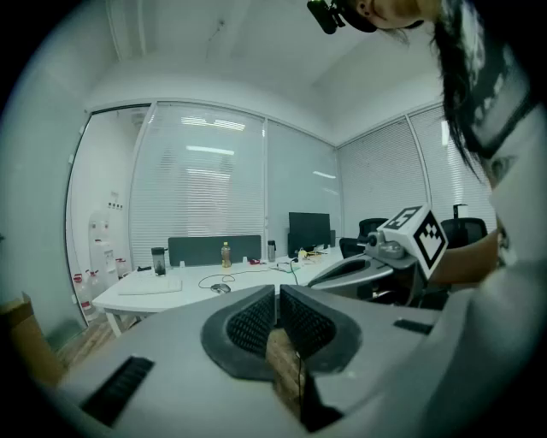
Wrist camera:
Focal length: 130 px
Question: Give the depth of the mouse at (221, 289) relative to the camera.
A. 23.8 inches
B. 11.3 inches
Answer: A

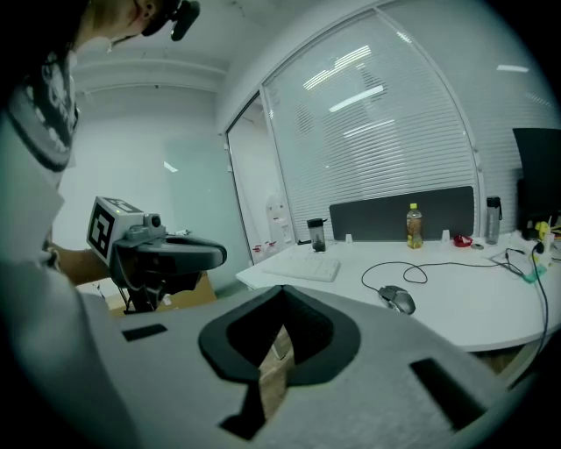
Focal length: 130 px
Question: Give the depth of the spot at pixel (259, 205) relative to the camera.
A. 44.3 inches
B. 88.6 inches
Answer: B

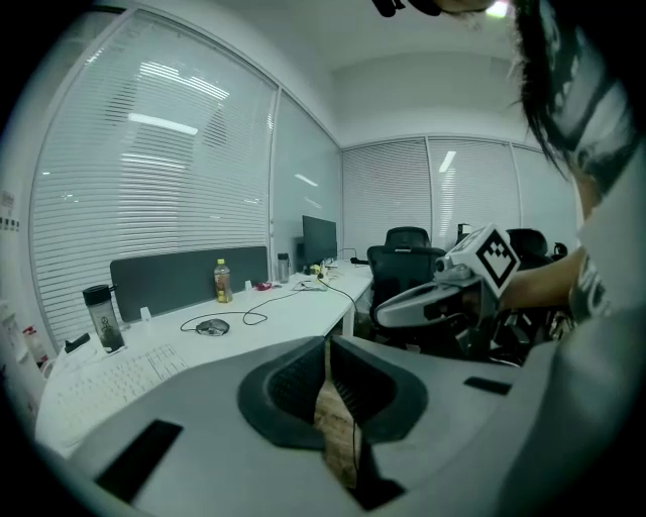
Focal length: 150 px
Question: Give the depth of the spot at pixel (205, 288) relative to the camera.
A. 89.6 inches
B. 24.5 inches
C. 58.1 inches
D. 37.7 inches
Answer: B

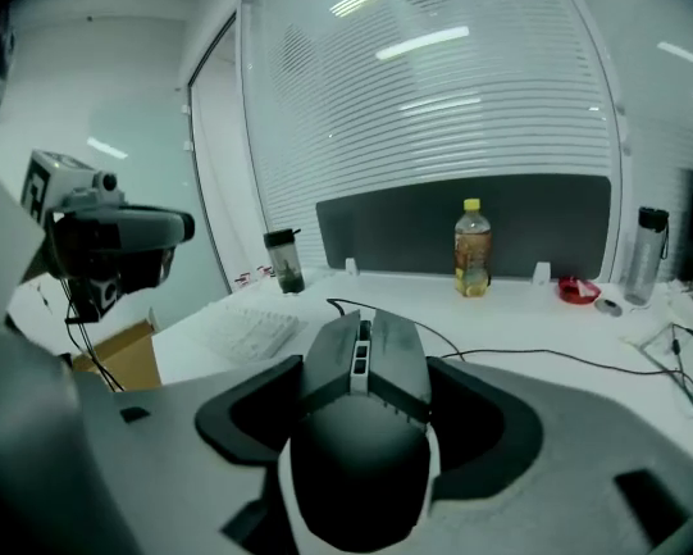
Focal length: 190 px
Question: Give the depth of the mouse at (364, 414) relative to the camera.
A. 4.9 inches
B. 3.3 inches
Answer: B

